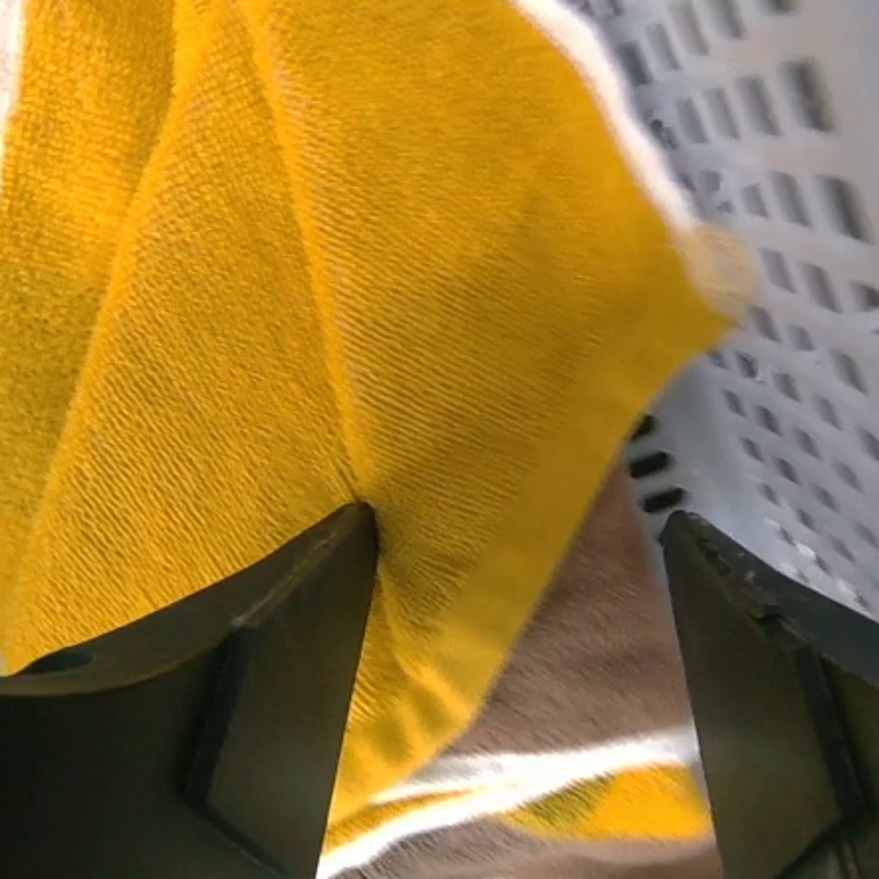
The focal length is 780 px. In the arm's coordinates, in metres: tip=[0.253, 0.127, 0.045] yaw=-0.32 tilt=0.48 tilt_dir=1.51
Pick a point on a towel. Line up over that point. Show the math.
Towel: at (320, 231)
Where the gripper would land: (518, 536)
Gap right in the picture ~ -0.035 m
Gap up in the picture ~ 0.057 m
Picture right, in the arm's axes = (cos(yaw), sin(yaw)) = (cos(-0.32), sin(-0.32)) = (0.949, -0.315)
Picture up, in the arm's axes = (-sin(yaw), cos(yaw)) = (0.315, 0.949)
Move = gap right * picture right + gap up * picture up = -0.035 * (0.949, -0.315) + 0.057 * (0.315, 0.949) = (-0.015, 0.065) m
Target = tip + move = (0.253, 0.127) + (-0.015, 0.065) = (0.238, 0.192) m
Length of the move = sqrt((-0.015)**2 + 0.065**2) = 0.067 m
Lined up already (within 0.02 m)? 0.067 >= 0.02, so no
